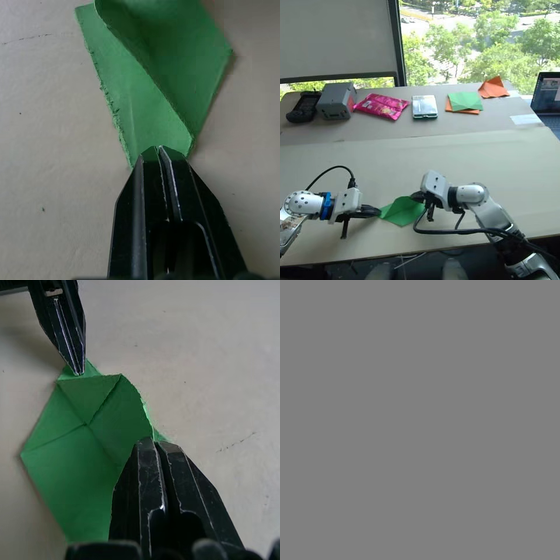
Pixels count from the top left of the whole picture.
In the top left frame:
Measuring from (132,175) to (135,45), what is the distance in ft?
0.27

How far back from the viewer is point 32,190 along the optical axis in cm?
10.3

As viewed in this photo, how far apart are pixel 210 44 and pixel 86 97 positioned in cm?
7.5

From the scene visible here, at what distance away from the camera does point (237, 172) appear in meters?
0.10

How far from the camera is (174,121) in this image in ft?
0.36

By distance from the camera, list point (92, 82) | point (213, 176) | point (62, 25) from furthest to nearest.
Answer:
point (62, 25), point (92, 82), point (213, 176)

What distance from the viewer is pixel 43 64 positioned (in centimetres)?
13.4

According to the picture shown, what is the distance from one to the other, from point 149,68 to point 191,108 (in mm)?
32

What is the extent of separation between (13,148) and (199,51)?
11.0 centimetres

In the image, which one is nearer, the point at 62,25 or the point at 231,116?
the point at 231,116

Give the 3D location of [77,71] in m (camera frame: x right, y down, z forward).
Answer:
(-0.035, -0.039, 0.129)

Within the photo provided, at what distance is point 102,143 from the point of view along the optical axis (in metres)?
0.11

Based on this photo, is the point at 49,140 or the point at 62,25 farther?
the point at 62,25

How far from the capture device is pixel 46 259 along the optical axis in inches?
3.56

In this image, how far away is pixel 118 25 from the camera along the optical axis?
0.415 ft

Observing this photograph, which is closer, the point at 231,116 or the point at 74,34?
the point at 231,116

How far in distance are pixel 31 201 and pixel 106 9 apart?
0.359 feet

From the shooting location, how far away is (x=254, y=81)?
0.12 m

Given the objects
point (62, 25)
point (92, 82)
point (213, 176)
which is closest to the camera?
point (213, 176)

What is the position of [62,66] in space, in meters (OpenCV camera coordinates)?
(-0.045, -0.042, 0.131)

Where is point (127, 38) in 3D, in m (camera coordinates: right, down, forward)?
(-0.007, -0.057, 0.127)

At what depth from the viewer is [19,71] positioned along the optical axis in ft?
0.44
